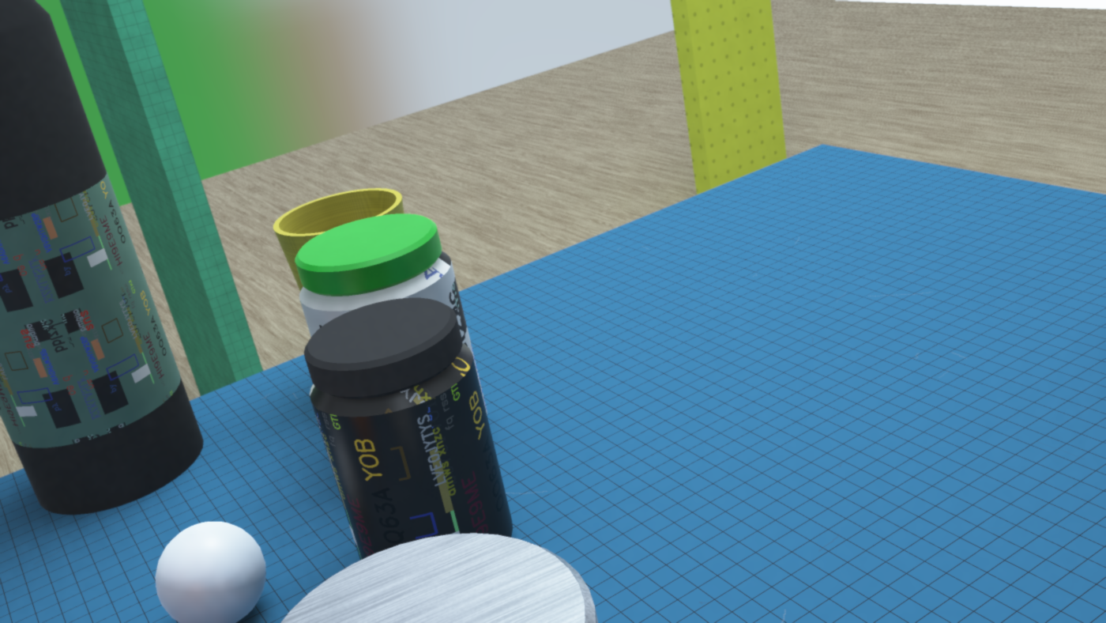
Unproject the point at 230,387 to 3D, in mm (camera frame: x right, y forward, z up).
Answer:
(-195, 664, -46)

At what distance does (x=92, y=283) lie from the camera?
0.52m

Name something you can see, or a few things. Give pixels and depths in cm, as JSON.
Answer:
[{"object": "ball", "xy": [210, 574], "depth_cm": 42.6}]

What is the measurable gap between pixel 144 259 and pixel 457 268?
1.37 meters

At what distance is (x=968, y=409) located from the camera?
19.46 inches

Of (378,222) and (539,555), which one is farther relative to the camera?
(378,222)

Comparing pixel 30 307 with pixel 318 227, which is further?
pixel 318 227

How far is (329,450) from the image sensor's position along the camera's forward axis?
427mm

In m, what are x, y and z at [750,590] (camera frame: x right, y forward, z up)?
(0.074, 0.410, -0.104)

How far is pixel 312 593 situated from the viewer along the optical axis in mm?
258

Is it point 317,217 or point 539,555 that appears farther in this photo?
point 317,217

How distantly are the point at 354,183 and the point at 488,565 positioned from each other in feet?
14.00

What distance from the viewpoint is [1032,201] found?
0.70 m

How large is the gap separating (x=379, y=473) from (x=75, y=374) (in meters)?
0.20

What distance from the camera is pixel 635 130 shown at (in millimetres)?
4346

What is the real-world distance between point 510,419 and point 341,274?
0.412ft

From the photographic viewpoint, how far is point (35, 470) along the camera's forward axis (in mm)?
552

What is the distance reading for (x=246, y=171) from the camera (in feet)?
16.13
